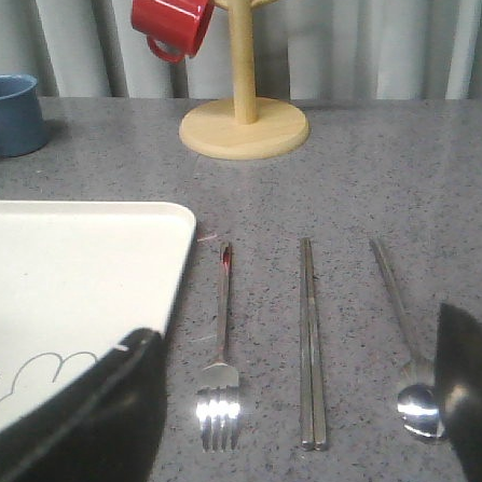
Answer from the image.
Input: Where do I need to move, side to side and up and down, to be pointing at the fork at (x=218, y=408)? Reply in plain English.
Output: Move the gripper 47 millimetres to the left and 140 millimetres down.
Input: hmm, the spoon at (x=417, y=407)... left of my hand or right? Reply in plain English.
Output: I'm going with right.
Input: Which vertical adjustment, up or down in the camera picture, aims the jaws straight at the spoon at (x=417, y=407)? Reply in plain English.
Output: Go down.
Input: What's the forward offset of the fork at (x=218, y=408) from the fingertips along the tool axis? Reply in plain English.
Output: The fork at (x=218, y=408) is 151 millimetres ahead.
Input: Tool tip moves 90 millimetres along its heading. Still short of the spoon at (x=417, y=407) afterwards? Write 1 for yes and 0 for no.
Output: 1
